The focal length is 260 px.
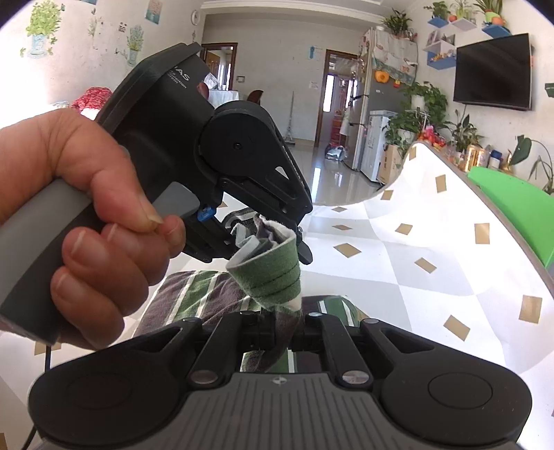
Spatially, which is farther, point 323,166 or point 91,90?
point 323,166

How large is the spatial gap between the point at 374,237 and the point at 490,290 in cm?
32.1

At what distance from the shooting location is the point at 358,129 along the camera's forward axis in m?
2.725

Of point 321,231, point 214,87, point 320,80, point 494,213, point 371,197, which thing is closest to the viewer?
point 494,213

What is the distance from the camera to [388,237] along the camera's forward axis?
614mm

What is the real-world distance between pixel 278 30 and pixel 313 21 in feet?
2.172

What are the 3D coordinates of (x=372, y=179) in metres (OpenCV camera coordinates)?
(0.937, -0.605, 2.411)

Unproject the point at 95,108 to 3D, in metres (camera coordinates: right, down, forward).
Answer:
(-1.150, -0.828, 1.154)

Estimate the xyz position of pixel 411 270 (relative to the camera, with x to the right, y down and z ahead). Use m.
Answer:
(0.247, 0.057, 0.436)

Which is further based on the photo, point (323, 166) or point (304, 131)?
point (304, 131)

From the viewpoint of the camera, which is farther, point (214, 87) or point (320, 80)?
point (320, 80)

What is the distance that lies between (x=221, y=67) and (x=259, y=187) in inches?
202.65

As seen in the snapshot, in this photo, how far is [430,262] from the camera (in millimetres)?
476

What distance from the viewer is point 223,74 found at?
13.420 ft

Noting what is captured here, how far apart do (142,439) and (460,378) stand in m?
0.074

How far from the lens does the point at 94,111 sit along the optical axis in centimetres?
113.5

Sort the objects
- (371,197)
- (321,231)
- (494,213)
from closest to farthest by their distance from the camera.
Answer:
(494,213) < (321,231) < (371,197)

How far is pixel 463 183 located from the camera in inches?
18.29

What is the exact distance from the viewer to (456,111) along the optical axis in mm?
1560

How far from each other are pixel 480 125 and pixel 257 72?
403.5 cm

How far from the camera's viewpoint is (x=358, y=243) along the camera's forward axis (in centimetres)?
50.8

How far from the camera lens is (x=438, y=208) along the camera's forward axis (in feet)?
1.834

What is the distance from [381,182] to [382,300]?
7.259 ft
